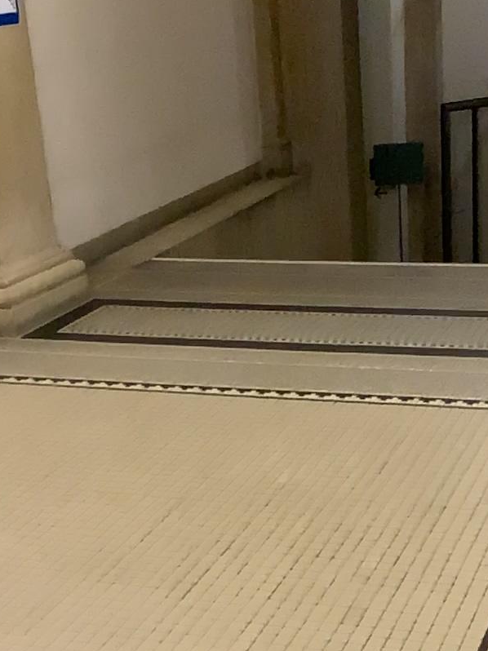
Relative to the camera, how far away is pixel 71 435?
15.1ft

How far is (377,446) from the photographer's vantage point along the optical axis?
428cm

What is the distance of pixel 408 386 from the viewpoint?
15.9 ft

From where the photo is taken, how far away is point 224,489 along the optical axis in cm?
402

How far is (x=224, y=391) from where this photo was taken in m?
4.95

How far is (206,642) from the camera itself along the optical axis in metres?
3.09
